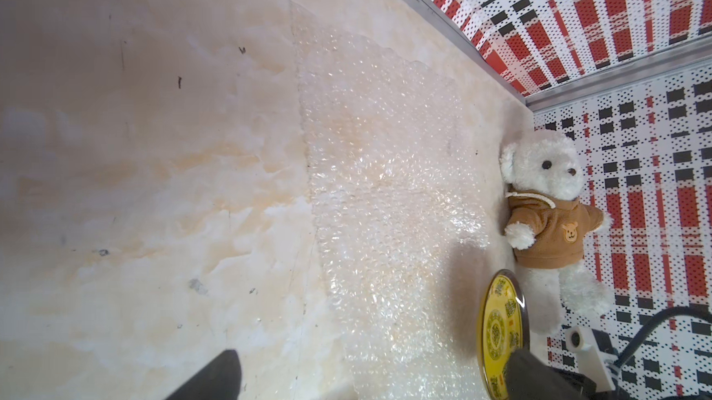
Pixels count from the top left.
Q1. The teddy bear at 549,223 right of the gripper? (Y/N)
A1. Y

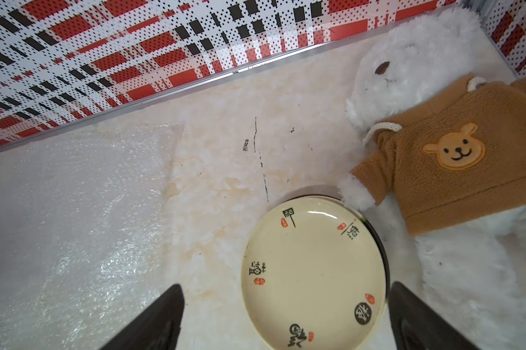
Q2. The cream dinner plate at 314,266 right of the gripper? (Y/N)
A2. Y

